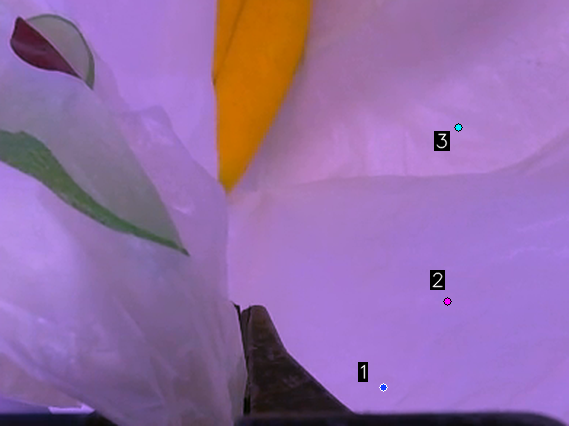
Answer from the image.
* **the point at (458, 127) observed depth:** 31 cm
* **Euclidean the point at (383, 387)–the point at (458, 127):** 15 cm
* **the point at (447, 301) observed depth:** 31 cm
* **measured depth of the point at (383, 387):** 32 cm
